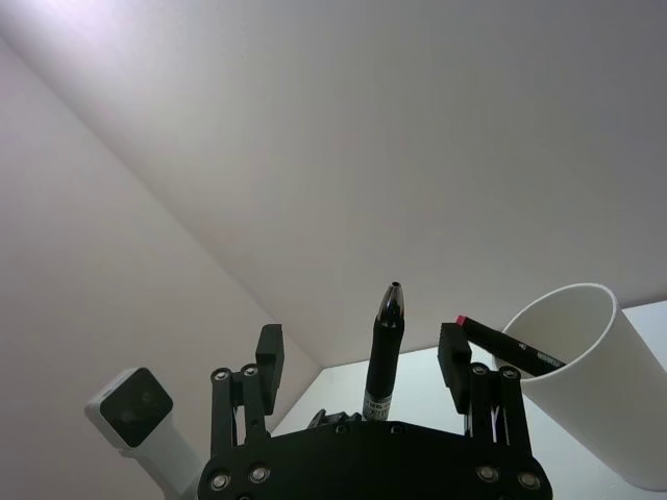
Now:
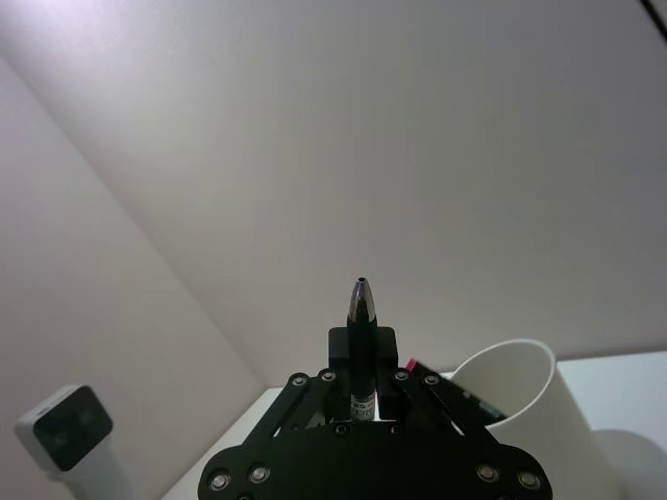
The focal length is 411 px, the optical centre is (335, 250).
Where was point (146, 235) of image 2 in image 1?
[190, 232]
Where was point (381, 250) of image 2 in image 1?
[419, 213]
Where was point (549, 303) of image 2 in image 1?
[607, 246]
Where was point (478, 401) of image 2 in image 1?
[536, 351]
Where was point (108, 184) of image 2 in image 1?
[149, 187]
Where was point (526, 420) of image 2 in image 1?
[590, 363]
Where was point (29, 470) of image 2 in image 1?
[114, 457]
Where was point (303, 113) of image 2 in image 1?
[323, 82]
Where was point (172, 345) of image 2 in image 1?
[227, 334]
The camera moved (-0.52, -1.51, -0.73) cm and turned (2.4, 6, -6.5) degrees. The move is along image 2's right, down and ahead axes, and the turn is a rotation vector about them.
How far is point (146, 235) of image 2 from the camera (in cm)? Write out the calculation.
Same point in image 1: (190, 232)
Lens distortion: small
Corrected for the turn = (190, 232) rotated by (-2.4, -6, 6.5) degrees = (142, 229)
Parallax in y = 229 − 235 = -6 px, too small to triangulate
Depth by eye ≈ 95.5 cm
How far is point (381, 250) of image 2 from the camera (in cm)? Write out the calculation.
Same point in image 1: (419, 213)
Lens distortion: small
Corrected for the turn = (419, 213) rotated by (-2.4, -6, 6.5) degrees = (377, 238)
Parallax in y = 238 − 250 = -12 px
Pixels from centre = 238 − 250 = -12 px
Depth = (focal length × move down − pixels from centre × move ahead) / parallax = (411 × (-1.51) − (-12) × (-0.73)) / (-12) = (-620.61 − 8.76) / (-12) = -629.37 / (-12) = 52.4 cm
